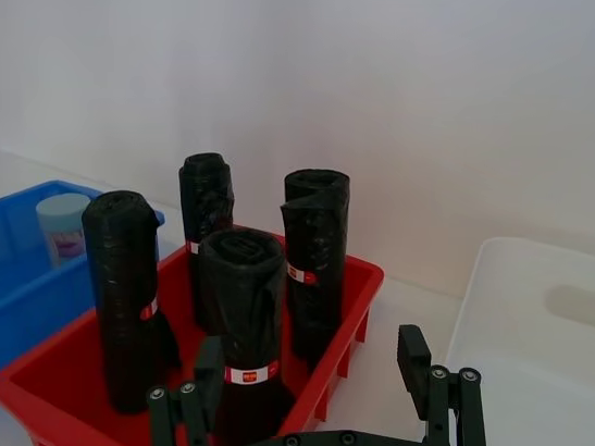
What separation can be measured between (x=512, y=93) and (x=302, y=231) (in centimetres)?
21.8

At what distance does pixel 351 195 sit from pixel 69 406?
317 millimetres

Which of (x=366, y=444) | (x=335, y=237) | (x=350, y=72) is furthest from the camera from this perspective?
(x=350, y=72)

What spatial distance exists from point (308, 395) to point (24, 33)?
65.3 cm

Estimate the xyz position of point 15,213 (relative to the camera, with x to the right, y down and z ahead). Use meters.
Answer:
(-0.307, -0.010, 0.465)

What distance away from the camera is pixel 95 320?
1.005 ft

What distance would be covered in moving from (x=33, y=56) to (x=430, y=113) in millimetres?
578

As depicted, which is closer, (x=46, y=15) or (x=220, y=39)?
(x=220, y=39)

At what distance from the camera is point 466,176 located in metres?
0.401

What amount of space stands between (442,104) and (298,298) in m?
0.218

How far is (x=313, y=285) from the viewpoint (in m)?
0.324

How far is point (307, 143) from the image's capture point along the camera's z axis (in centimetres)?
46.7

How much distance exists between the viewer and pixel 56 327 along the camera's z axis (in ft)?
1.196

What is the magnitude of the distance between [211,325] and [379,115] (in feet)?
0.905

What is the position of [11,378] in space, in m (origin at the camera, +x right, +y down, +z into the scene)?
(-0.170, 0.092, 0.256)

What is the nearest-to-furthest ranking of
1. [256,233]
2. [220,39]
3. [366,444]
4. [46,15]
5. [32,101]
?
[366,444] → [256,233] → [220,39] → [46,15] → [32,101]

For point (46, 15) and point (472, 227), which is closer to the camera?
point (472, 227)

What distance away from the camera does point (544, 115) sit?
0.350 meters

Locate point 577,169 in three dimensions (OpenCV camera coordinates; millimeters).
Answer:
(236, -45, 355)

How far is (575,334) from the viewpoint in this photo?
0.340 metres

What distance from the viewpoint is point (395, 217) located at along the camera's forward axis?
454 millimetres

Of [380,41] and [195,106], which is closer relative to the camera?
[380,41]

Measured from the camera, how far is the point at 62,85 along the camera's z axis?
0.616 meters
